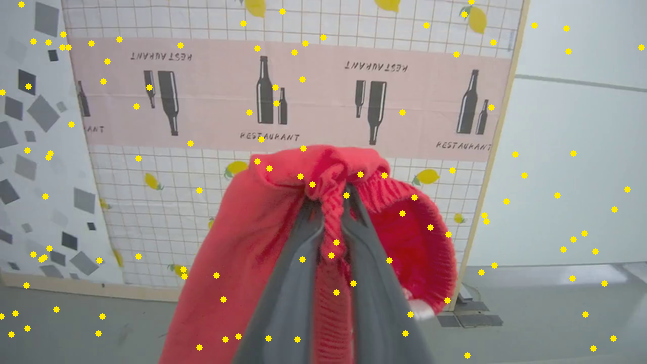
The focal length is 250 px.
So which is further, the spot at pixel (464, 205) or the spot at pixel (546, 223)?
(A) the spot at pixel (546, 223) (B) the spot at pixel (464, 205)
A
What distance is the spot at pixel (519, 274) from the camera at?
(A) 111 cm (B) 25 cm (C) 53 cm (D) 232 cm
A
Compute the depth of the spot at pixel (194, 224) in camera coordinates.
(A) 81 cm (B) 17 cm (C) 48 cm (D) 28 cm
A
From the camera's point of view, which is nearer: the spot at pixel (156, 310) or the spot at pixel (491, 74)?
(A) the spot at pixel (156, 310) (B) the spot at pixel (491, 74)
B
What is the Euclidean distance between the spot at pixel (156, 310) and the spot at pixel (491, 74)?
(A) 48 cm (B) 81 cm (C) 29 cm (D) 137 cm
D
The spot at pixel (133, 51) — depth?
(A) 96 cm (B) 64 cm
B
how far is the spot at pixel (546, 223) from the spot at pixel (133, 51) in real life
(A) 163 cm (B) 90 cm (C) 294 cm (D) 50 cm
A
